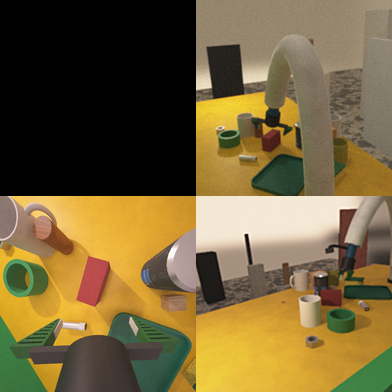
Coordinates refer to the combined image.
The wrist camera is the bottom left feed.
In this photo, of the block at x=93, y=281 and the can at x=173, y=266, the one closer to the camera is the can.
The straight-line distance between the mug at x=22, y=226 and the battery at x=74, y=326 is 236 mm.
The scene depth at the mug at x=22, y=226 is 151 mm.
